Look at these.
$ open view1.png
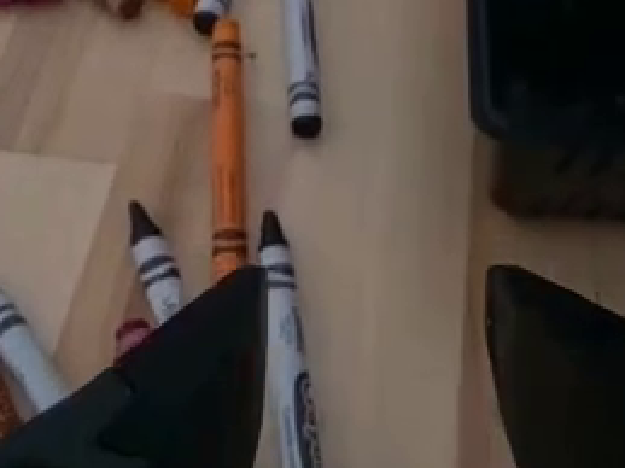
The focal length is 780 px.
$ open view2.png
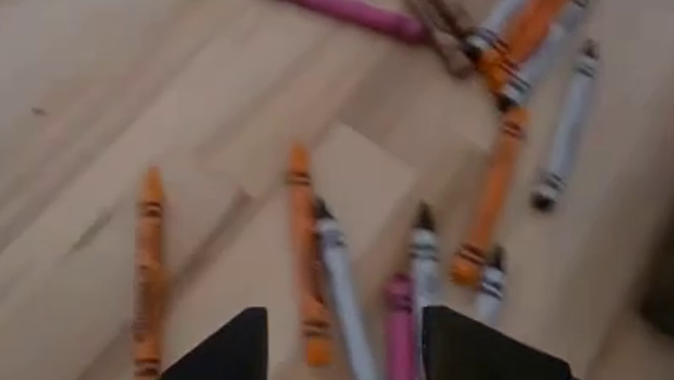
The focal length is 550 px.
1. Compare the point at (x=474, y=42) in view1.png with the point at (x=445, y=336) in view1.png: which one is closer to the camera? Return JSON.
{"answer": "point at (x=474, y=42) in view1.png"}
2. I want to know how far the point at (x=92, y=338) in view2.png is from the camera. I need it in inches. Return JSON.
{"answer_in": 7.6}
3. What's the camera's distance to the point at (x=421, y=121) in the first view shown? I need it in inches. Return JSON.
{"answer_in": 8.4}
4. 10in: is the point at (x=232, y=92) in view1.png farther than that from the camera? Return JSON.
{"answer": false}
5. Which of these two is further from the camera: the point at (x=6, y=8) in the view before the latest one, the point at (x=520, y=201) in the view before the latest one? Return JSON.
{"answer": "point at (x=6, y=8) in the view before the latest one"}
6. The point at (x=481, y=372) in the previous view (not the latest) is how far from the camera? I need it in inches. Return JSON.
{"answer_in": 7.1}
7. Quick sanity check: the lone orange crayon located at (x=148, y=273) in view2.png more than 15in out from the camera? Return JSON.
{"answer": false}
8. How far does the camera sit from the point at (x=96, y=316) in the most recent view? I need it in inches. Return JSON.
{"answer_in": 7.8}
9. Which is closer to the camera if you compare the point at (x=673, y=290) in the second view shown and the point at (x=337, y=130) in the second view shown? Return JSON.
{"answer": "point at (x=673, y=290) in the second view shown"}
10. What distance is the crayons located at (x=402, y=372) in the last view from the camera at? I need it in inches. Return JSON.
{"answer_in": 7.6}
